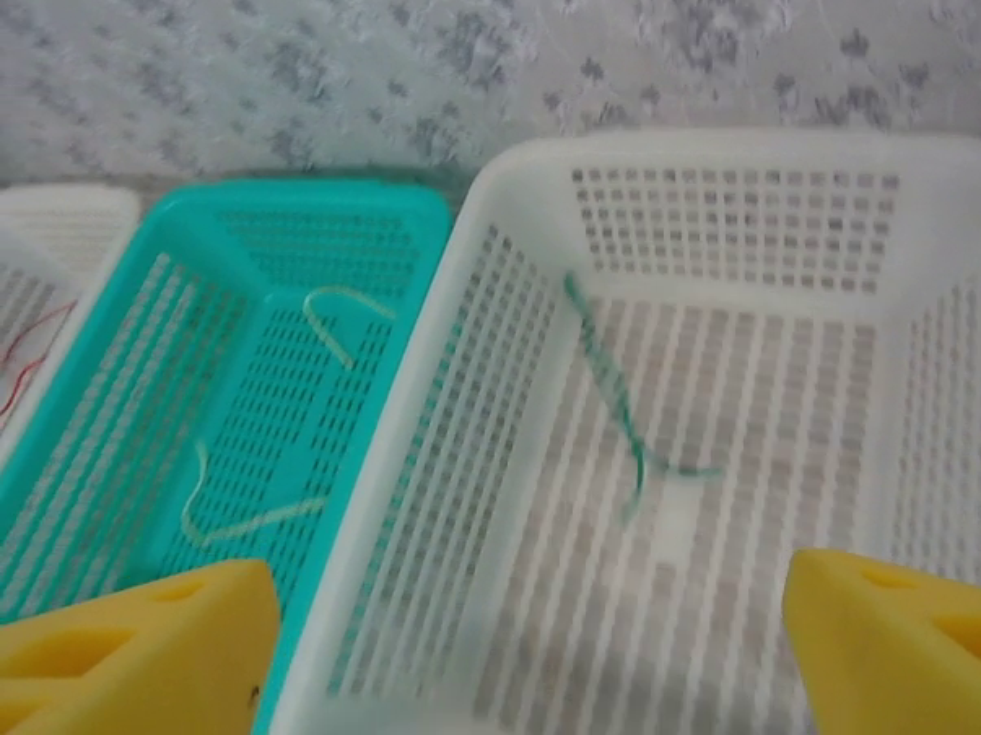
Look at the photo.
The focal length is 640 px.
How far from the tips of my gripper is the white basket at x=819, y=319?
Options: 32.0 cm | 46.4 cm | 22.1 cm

32.0 cm

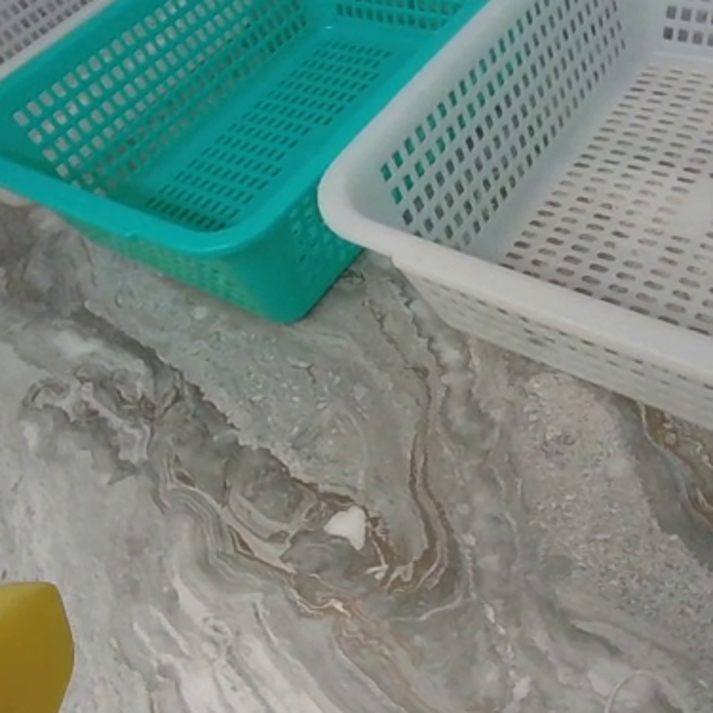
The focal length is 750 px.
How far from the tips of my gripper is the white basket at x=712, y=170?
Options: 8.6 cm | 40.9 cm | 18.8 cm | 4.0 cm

40.9 cm

